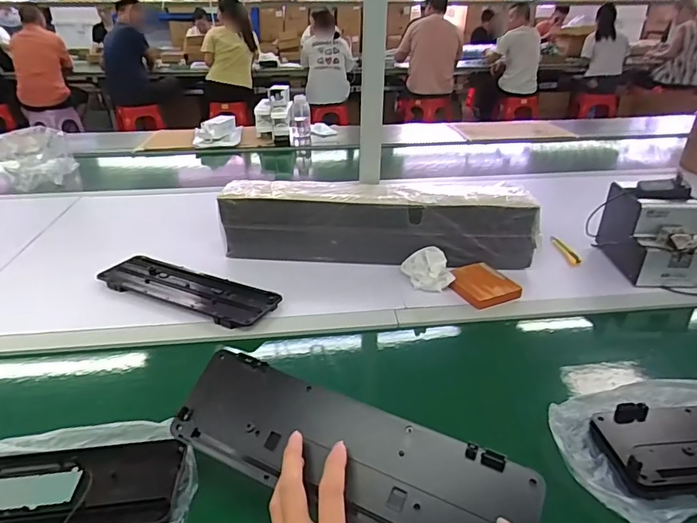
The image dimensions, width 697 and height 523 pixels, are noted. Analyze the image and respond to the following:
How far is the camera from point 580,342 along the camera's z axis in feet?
3.328

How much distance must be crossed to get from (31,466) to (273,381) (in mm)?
304

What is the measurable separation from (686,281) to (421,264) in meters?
0.487

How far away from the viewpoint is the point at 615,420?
1.888ft

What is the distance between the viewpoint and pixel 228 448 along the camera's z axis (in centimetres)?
48.1

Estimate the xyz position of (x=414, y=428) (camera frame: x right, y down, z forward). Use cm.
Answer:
(6.3, 15.8, 45.1)

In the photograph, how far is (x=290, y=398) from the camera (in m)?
0.493

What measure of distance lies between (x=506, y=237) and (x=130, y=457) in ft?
2.360

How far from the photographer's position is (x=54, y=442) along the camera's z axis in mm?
569

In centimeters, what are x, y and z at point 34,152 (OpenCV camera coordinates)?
(-93.0, -32.3, 140.8)

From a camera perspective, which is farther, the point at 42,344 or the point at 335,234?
the point at 335,234

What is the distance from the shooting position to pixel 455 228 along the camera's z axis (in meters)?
0.918

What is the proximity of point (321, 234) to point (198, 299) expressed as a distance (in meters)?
0.270

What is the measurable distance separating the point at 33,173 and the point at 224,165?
24.79 inches

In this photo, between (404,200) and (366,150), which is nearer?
(404,200)

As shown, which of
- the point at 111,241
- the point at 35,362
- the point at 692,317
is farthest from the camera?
the point at 111,241

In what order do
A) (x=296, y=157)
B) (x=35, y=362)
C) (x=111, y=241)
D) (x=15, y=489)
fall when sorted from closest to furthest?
(x=15, y=489) → (x=35, y=362) → (x=111, y=241) → (x=296, y=157)

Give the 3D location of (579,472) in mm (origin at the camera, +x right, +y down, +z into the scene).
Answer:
(255, 233, 524)

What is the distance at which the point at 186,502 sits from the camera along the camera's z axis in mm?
503

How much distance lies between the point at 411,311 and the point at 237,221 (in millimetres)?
393

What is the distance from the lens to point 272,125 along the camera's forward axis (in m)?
1.809

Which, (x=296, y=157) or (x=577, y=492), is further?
(x=296, y=157)

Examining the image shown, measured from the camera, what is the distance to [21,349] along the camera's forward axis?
760 mm
